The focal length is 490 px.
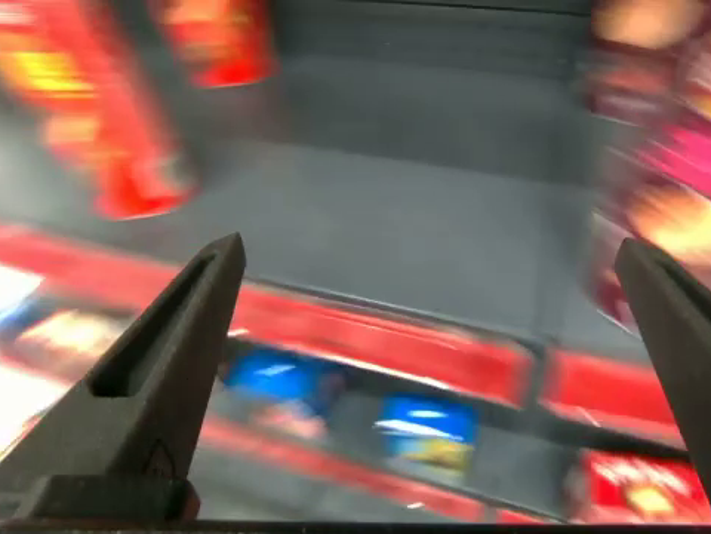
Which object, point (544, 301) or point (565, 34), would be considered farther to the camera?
point (565, 34)

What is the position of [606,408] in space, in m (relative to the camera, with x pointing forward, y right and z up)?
(0.270, 0.147, -0.083)

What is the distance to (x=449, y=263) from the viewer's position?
31.9 centimetres

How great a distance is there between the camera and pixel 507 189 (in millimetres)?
351

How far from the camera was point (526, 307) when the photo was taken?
0.289m

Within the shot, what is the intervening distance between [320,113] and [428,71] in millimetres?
111

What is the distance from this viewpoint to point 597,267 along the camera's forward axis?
0.298 metres

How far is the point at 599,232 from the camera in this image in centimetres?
31.4

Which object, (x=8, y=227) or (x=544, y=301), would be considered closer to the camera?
(x=544, y=301)

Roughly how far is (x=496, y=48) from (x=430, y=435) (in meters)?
0.405

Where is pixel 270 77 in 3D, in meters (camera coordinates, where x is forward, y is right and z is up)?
(0.487, -0.083, 0.187)

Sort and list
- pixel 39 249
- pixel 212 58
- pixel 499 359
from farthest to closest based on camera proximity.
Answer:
pixel 212 58
pixel 39 249
pixel 499 359

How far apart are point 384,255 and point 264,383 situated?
327mm

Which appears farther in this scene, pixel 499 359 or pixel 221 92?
pixel 221 92

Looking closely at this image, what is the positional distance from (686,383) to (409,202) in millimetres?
279

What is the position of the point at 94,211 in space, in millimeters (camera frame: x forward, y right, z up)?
(403, -206, 44)

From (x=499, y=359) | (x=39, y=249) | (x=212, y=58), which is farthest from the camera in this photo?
(x=212, y=58)

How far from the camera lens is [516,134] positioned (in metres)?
0.386

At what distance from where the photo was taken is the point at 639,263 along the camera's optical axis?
0.353ft

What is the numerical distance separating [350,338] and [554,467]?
1.370 ft

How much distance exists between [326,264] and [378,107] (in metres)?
0.176

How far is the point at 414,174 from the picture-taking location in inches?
14.77

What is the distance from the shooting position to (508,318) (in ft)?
0.942
